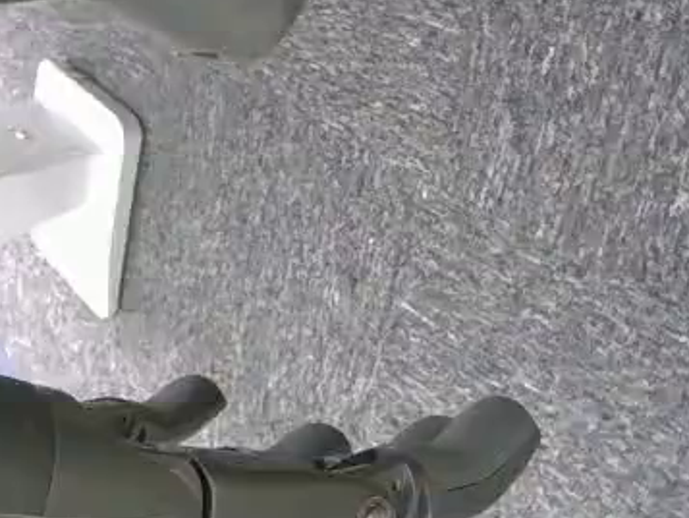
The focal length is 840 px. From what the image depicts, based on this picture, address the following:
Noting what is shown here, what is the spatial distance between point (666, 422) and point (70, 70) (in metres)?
0.955

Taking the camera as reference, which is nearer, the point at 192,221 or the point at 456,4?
the point at 456,4

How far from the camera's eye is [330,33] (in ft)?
2.737

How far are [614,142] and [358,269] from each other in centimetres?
31.1

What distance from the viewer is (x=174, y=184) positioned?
42.36 inches

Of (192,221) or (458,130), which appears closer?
(458,130)

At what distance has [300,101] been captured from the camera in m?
0.886

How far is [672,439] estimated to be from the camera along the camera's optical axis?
665mm

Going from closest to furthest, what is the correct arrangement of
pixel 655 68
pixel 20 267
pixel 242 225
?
pixel 655 68 < pixel 242 225 < pixel 20 267

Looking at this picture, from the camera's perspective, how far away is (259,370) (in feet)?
3.350

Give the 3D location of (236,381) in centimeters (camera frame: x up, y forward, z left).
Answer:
(-15.4, 105.5, 13.7)

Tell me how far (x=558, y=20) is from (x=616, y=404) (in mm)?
313

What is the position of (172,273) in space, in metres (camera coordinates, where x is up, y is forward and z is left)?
(-0.019, 1.115, 0.231)

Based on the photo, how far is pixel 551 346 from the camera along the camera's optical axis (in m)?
0.727

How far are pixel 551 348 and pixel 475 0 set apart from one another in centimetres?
30.5

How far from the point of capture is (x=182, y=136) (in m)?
1.050

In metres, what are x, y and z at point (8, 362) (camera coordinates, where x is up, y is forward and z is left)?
(-0.194, 1.553, 0.633)

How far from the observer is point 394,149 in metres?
0.806

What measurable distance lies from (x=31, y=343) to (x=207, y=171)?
2.094 feet

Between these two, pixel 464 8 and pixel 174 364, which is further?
pixel 174 364

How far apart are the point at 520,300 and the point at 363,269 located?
0.607ft

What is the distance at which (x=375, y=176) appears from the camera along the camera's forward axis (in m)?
0.832

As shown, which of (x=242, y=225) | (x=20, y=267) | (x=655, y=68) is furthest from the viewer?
(x=20, y=267)
